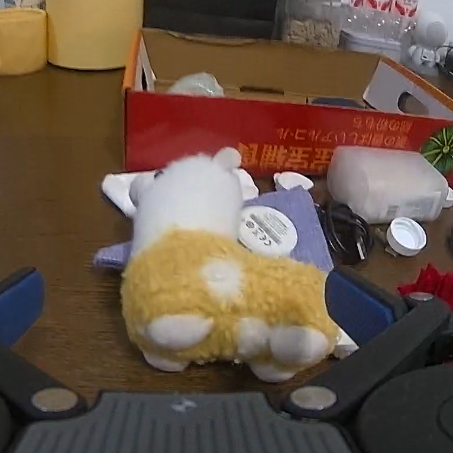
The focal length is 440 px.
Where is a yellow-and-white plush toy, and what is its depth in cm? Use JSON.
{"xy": [199, 299], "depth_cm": 17.2}
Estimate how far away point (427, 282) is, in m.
0.22
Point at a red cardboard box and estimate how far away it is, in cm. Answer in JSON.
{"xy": [291, 104], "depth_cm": 32.5}
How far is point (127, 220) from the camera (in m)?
0.30
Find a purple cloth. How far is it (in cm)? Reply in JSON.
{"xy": [294, 203], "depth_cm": 29.5}
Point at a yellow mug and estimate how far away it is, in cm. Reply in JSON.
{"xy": [9, 43], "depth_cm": 52.7}
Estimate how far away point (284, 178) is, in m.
0.34
